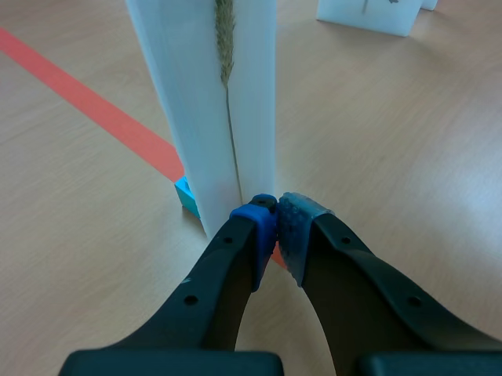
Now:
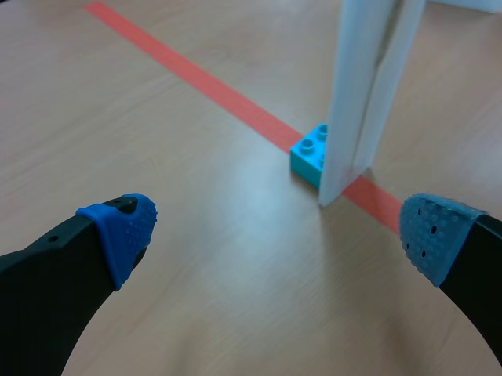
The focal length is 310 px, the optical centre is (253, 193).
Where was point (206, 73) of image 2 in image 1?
[103, 99]
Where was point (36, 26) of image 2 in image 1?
out of view
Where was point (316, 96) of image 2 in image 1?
hidden
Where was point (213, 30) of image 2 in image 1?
[119, 53]
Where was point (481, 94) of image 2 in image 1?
[395, 114]
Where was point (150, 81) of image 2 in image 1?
[37, 109]
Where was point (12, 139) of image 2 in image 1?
out of view
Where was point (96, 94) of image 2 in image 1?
out of view
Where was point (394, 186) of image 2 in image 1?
hidden
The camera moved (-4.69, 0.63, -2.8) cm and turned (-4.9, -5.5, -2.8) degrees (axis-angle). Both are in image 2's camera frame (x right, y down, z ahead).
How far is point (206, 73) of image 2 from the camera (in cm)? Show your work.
In image 1: (103, 99)
Lens distortion: small
Corrected for the turn = (103, 99) rotated by (4.9, 5.5, 2.8) degrees = (140, 67)
Shift in x = 140 - 206 = -66 px
Pixels from centre = 140 - 253 = -113 px
Depth = (focal length * move right - pixels from centre * move ahead) / shift = (310 * (-4.69) - (-113) * (-2.8)) / (-66) = (-1453.9 - 316.4) / (-66) = -1770.3 / (-66) = 26.8 cm
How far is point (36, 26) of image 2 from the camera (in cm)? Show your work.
In image 1: out of view, so can't triangulate
Depth by eye: about 32.3 cm
